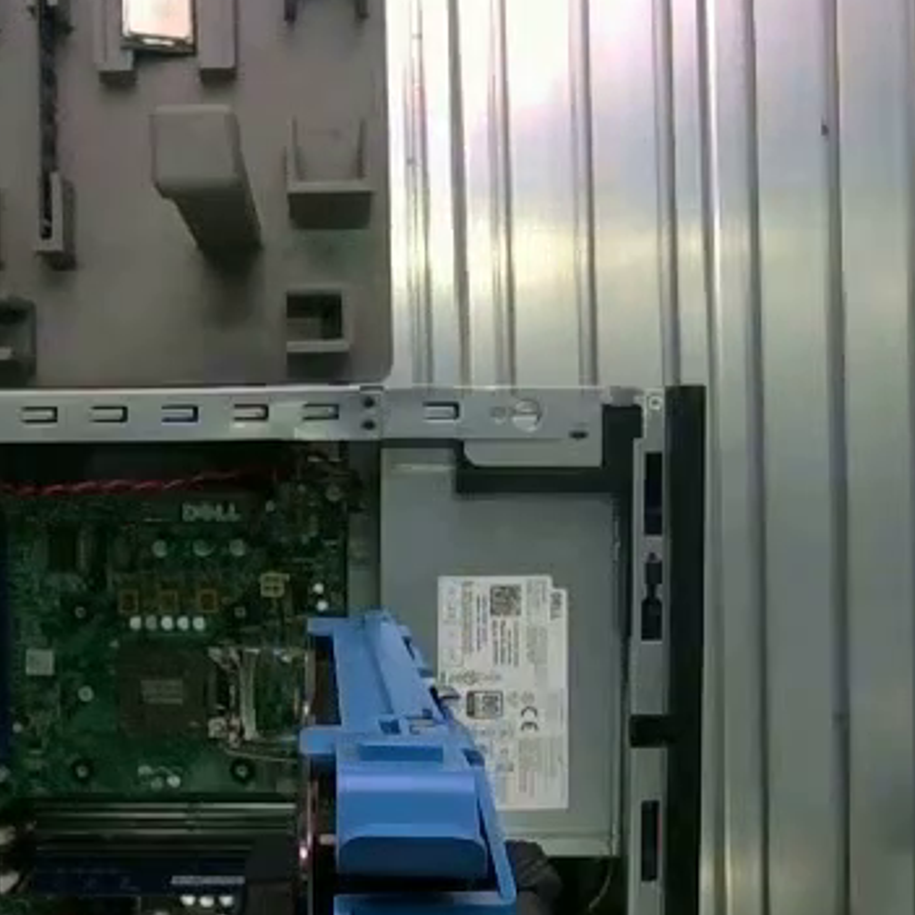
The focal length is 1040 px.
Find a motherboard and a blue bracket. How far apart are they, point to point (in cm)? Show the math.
Motherboard: pixel (71, 634), depth ≈ 48.1 cm
Blue bracket: pixel (423, 898), depth ≈ 12.4 cm
Difference across the image ≈ 13.0 cm
Depth difference = 48.1 - 12.4 = 35.7 cm
Total distance = sqrt(difference across the image^2 + depth difference^2) = sqrt(13.0^2 + 35.7^2) = 38.0 cm
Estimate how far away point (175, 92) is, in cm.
48.6
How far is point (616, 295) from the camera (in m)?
0.498
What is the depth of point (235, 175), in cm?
35.0
